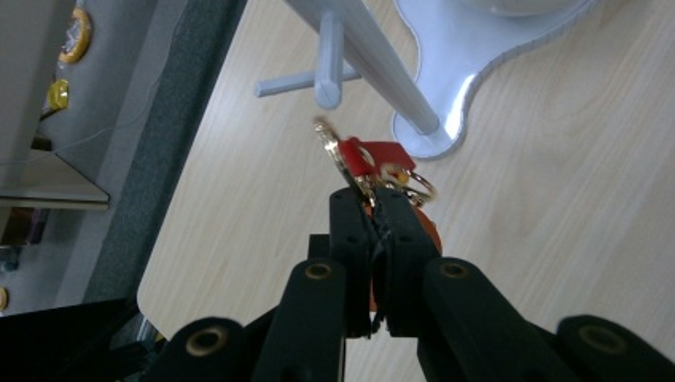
Q1. Estimate the distance from the camera to point (316, 223). Give it in cm.
A1. 33.1 centimetres

Q2. how far past point (384, 96) is point (131, 214), depth-wise
Give it in cm.
A2. 142.2 centimetres

Q3. What distance separates point (40, 129) from the camera, in cm?
A3. 204.8 centimetres

Q4. How far does the camera sit from point (591, 81), in cm?
A4. 23.9 centimetres

Q5. Tell me the distance from the viewpoint to point (260, 54). Give it in cm.
A5. 37.6 centimetres

Q6. How far does point (69, 115) lie from the point of view of this shot, in cm?
A6. 191.5 centimetres

